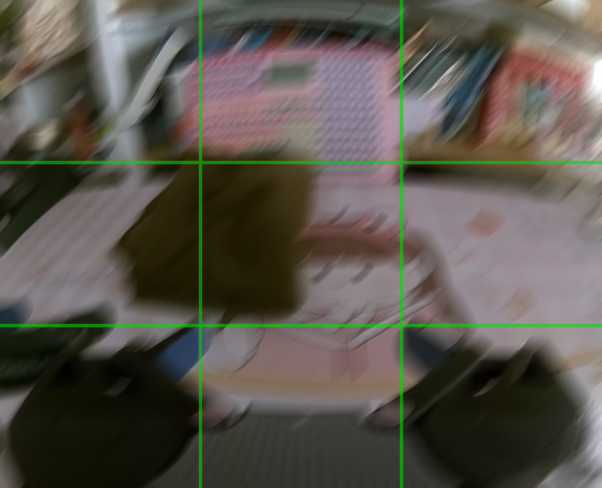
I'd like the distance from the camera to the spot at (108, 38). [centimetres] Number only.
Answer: 33.7
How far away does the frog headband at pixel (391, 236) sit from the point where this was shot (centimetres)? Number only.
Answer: 32.1
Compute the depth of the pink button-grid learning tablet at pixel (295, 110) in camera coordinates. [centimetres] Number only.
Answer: 40.9
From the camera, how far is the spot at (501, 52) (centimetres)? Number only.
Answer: 37.9
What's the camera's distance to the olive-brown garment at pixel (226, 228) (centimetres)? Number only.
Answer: 26.7
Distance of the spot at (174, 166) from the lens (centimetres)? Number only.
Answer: 53.6
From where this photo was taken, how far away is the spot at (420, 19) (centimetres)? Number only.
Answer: 42.1
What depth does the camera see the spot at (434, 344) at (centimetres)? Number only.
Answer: 9.1
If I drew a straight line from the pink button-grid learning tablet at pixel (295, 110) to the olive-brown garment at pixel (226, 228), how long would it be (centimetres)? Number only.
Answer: 23.5
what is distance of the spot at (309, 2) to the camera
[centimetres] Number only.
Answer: 40.5
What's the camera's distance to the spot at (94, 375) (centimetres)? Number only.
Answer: 5.9
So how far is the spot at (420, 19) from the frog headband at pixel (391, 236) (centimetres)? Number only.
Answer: 43.9
